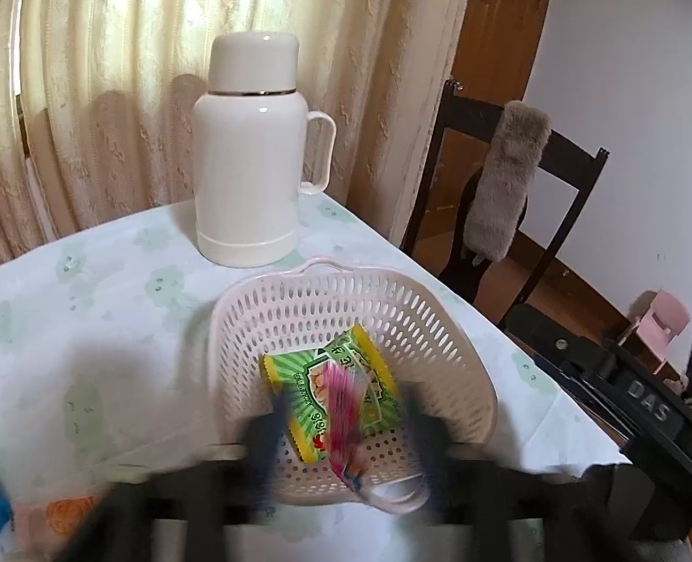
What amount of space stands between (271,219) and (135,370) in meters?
0.201

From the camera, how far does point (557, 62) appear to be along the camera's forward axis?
137.5 cm

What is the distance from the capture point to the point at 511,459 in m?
0.218

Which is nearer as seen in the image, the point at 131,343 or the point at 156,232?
the point at 131,343

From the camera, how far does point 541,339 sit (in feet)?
0.458

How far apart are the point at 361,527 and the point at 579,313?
2164 mm

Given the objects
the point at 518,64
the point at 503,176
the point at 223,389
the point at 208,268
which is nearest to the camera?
the point at 223,389

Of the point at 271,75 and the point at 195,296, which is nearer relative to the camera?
the point at 271,75

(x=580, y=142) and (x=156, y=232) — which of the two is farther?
(x=580, y=142)

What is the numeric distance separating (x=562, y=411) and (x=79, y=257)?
0.578 meters

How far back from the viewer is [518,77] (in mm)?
1508

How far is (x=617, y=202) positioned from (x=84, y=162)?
2356mm

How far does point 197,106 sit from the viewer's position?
0.261m

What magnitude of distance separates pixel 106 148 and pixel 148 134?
13.6 centimetres

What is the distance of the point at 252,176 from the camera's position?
0.298m

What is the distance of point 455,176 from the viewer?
183.2 cm

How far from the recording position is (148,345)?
9.84 inches

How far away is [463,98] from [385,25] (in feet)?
1.671

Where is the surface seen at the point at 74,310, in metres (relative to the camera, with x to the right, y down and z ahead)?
(-0.284, 0.024, 0.256)

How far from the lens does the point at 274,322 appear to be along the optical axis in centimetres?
25.1

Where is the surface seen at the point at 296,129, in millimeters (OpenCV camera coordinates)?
(-47, -149, 294)

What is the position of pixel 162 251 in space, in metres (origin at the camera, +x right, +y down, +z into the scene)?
(-0.218, -0.039, 0.349)

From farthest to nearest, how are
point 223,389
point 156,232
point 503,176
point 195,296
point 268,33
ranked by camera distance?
point 503,176 → point 156,232 → point 195,296 → point 268,33 → point 223,389
